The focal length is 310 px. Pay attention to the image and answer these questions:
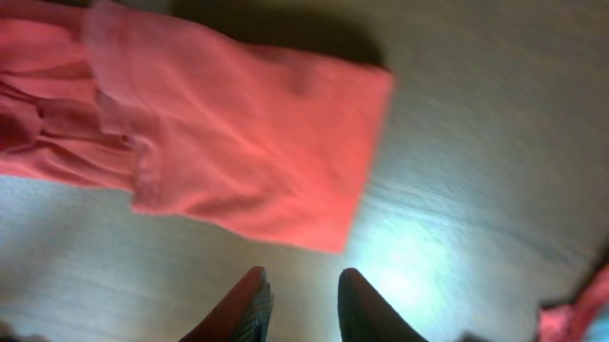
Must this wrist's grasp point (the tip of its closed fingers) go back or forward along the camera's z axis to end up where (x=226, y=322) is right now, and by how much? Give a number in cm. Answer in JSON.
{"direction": "back", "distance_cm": 3.4}

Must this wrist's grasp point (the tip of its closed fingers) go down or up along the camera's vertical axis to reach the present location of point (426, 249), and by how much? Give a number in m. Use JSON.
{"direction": "down", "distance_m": 0.033}

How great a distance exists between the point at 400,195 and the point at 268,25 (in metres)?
0.16

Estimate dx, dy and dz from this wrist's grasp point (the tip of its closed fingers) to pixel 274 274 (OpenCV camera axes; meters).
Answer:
(-0.026, 0.064, 0.198)

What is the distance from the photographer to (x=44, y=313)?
34.8cm

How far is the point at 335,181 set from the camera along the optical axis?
233 millimetres

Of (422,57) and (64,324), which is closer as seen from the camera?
(422,57)

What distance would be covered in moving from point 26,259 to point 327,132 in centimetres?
34.0

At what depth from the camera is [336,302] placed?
30.0 centimetres

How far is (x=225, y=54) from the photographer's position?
7.26 inches

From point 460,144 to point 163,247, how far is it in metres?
0.27

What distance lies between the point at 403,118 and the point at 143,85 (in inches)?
6.94

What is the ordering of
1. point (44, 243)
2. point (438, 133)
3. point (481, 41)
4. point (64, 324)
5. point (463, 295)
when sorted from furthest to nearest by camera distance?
point (64, 324) > point (44, 243) > point (463, 295) > point (438, 133) > point (481, 41)

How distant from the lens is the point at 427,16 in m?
0.20

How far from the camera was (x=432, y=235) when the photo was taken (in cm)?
25.9

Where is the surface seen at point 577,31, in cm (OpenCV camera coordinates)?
(17.2, -8.7, 19.2)

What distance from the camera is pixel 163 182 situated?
24.4cm

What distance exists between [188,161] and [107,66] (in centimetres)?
8.0

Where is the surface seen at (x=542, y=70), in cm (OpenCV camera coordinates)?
(15.9, -6.6, 20.2)

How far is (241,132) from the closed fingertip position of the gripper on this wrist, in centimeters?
13.8

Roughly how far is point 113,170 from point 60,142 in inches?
1.79

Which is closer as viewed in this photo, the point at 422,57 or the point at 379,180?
the point at 422,57

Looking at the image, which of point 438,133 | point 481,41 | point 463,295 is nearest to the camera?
point 481,41

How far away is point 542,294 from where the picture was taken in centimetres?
27.5

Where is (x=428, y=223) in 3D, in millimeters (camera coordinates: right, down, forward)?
(105, 44, 255)

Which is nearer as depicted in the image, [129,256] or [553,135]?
[553,135]

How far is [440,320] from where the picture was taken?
298 mm
